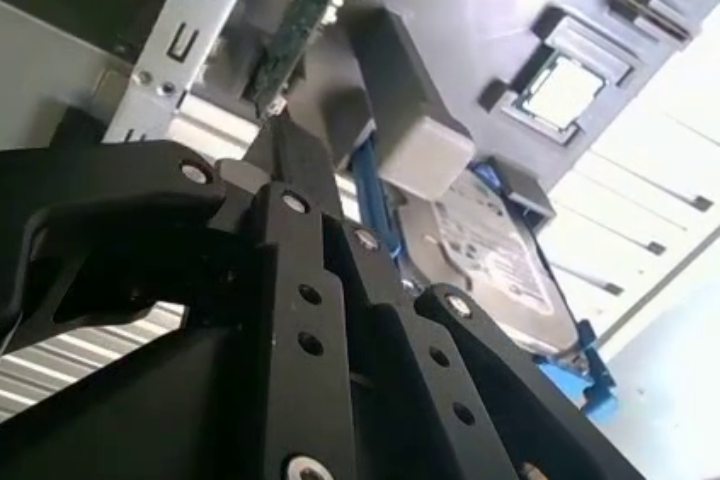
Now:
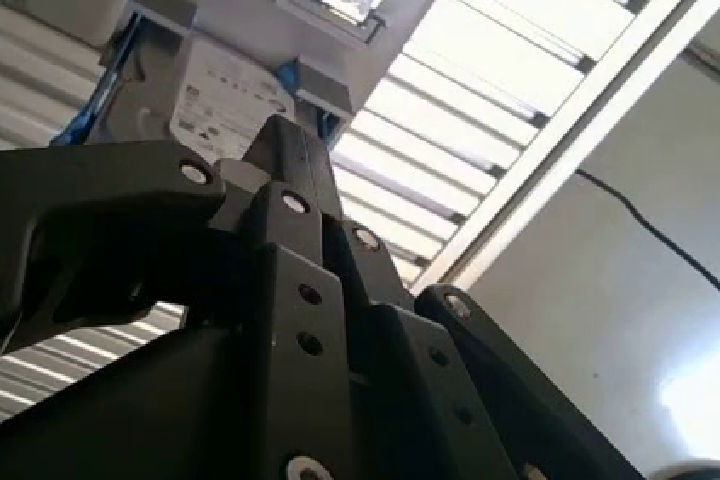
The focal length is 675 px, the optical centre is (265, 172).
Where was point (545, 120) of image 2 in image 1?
[708, 204]
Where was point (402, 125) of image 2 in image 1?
[578, 210]
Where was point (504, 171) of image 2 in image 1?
[663, 248]
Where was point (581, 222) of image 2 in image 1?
hidden
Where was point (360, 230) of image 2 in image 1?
on the gripper
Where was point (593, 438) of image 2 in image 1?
on the gripper
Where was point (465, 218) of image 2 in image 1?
[622, 290]
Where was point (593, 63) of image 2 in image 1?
out of view
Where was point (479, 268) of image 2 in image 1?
[631, 333]
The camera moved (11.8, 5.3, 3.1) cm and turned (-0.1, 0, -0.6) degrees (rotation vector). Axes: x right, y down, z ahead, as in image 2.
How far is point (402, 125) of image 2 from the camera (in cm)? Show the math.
Match in image 1: (578, 210)
Lens distortion: small
With the camera's turn undone = (578, 210) rotated by (0.1, 0, 0.6) degrees = (578, 212)
Shift in x = 578 − 402 = 176 px
Pixels from centre = 578 − 265 = 313 px
Depth = (focal length × move right − pixels from centre × move ahead) ÷ shift = (675 × 11.8 − 313 × 3.1) ÷ 176 = (7965 − 970.3) ÷ 176 = 6994.7 ÷ 176 = 39.7 cm
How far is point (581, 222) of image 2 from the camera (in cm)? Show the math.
Match in image 1: hidden, so can't triangulate
Depth by eye ≈ 127.7 cm
